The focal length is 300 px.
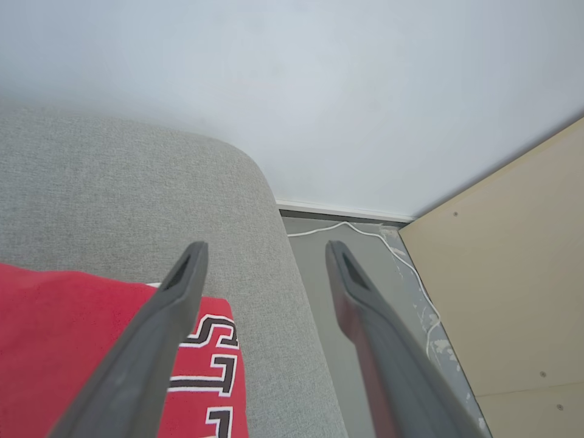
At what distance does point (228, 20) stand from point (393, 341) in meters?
0.42

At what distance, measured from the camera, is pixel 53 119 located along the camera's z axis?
0.885 feet

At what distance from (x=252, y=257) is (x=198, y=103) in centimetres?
28.4

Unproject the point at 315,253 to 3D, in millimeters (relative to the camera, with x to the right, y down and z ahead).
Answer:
(59, 89, 761)

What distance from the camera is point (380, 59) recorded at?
0.48 meters

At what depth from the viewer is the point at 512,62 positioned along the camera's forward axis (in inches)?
21.37

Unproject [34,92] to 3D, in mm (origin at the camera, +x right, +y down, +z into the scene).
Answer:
(-342, -168, 367)

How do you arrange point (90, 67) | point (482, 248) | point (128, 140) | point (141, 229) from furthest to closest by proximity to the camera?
point (482, 248)
point (90, 67)
point (128, 140)
point (141, 229)

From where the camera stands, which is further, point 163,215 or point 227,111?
point 227,111

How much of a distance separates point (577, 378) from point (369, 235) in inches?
21.97

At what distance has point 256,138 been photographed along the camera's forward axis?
55.9 centimetres

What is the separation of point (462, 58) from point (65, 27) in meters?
0.58

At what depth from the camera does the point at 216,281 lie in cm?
27.3

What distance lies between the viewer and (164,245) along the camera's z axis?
26.2 cm

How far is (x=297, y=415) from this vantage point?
252 mm

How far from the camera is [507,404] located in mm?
756

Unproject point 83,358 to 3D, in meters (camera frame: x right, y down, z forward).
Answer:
(-0.110, 0.074, 0.149)

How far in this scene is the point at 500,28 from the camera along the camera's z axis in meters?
0.48

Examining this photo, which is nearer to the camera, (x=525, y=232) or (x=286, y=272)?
(x=286, y=272)

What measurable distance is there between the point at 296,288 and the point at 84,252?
0.21 meters

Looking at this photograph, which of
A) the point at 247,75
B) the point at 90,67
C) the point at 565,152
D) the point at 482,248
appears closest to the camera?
the point at 90,67

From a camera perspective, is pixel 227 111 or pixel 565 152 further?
pixel 565 152

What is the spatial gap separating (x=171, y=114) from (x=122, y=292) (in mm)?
369
